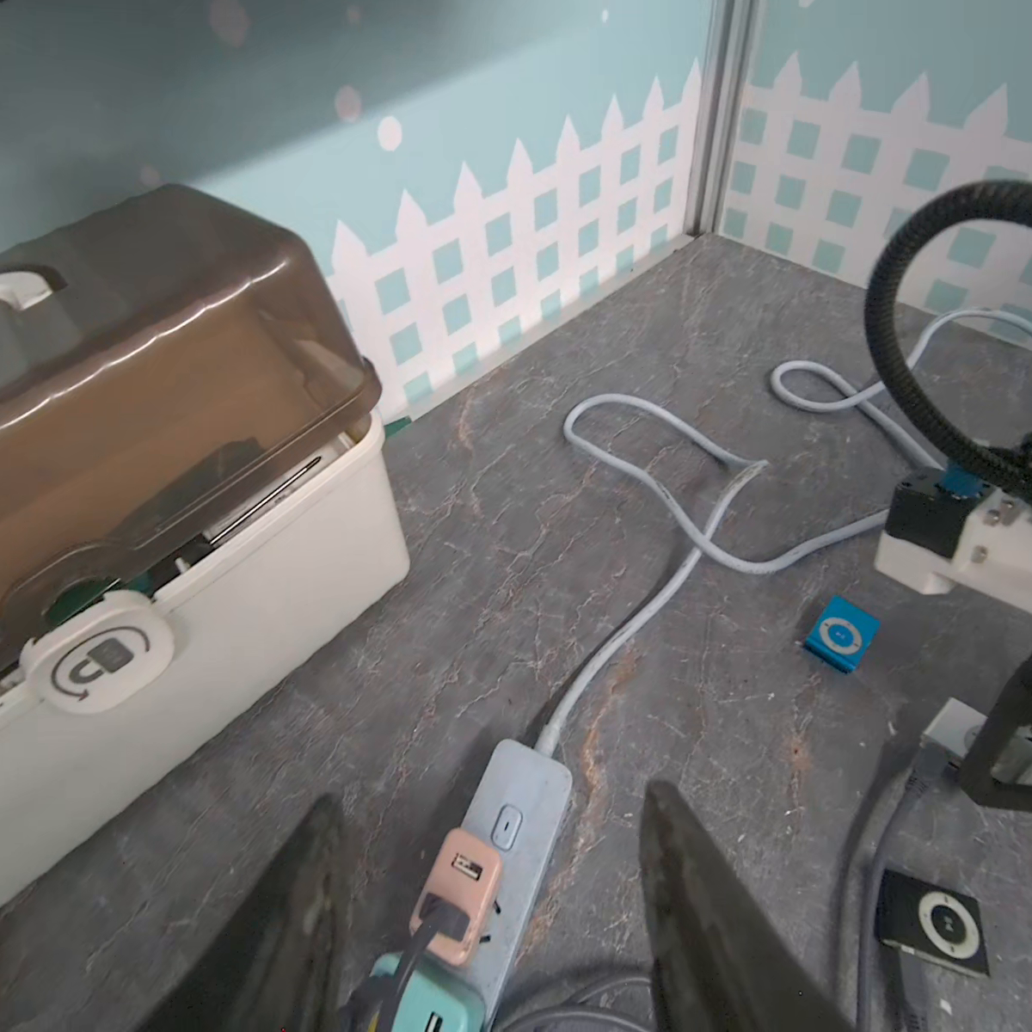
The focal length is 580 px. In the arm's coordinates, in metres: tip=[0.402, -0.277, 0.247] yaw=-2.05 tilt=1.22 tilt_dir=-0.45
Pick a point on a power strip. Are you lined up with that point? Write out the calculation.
Power strip: pixel (525, 804)
Going straight down, the gripper lands at: (541, 988)
Error right in the image ≈ -0.001 m
Error up in the image ≈ 0.066 m
Image right, in the arm's axes = (cos(yaw), sin(yaw)) = (cos(-2.05), sin(-2.05)) = (-0.461, -0.887)
Image up, in the arm's axes = (-sin(yaw), cos(yaw)) = (0.887, -0.461)
Move = error right * image right + error up * image up = -0.001 * (-0.461, -0.887) + 0.066 * (0.887, -0.461) = (0.059, -0.030) m
New position = tip + move = (0.402, -0.277) + (0.059, -0.030) = (0.461, -0.307) m
Length of the move = sqrt(0.059^2 + (-0.030)^2) = 0.066 m
Lined up (within 0.02 m)? 0.066 >= 0.02, so no
